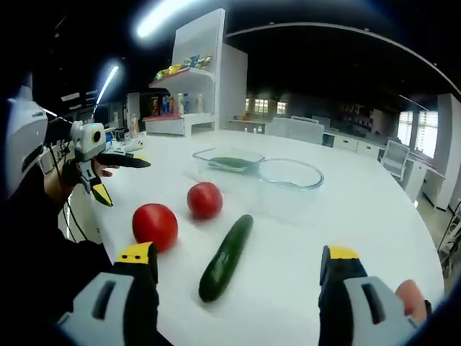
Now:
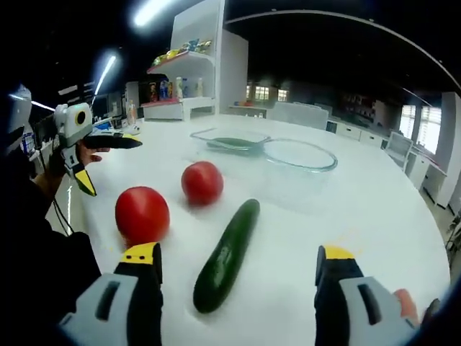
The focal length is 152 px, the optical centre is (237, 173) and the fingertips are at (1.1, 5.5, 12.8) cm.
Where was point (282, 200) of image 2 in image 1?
[274, 215]
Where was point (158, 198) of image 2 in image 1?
[168, 214]
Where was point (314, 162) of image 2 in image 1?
[303, 180]
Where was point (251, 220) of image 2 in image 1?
[244, 233]
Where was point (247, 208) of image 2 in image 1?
[242, 223]
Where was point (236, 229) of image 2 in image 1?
[233, 239]
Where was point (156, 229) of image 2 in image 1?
[167, 239]
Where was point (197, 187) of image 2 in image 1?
[200, 205]
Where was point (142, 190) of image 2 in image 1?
[155, 207]
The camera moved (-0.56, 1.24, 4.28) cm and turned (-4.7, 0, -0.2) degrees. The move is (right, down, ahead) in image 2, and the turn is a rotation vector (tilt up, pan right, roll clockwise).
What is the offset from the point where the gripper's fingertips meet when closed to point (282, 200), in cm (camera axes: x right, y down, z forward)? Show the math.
Same point in image 1: (274, 215)
Lens distortion: small
Without the rotation = (274, 215) rotated by (4.7, 0, 0.2) degrees = (273, 202)
Parallax in x = 273 − 282 = -9 px, too small to triangulate
Depth ≈ 24.9 cm
Right of the camera ≈ 7.5 cm
Down from the camera ≈ 4.6 cm
Offset = (right, down, depth) − fingertips = (7.5, 4.6, 24.9) − (1.1, 5.5, 12.8) = (6.4, -0.9, 12.1) cm
Is that point where the fingertips would close? no
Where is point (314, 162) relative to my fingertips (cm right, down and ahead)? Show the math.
Same point in image 1: (303, 180)
Lens distortion: too large to triangulate
Depth ≈ 32.1 cm
Right of the camera ≈ 17.8 cm
Down from the camera ≈ -2.6 cm
Offset = (right, down, depth) − fingertips = (17.8, -2.6, 32.1) − (1.1, 5.5, 12.8) = (16.7, -8.1, 19.3) cm
Is that point where the fingertips would close? no
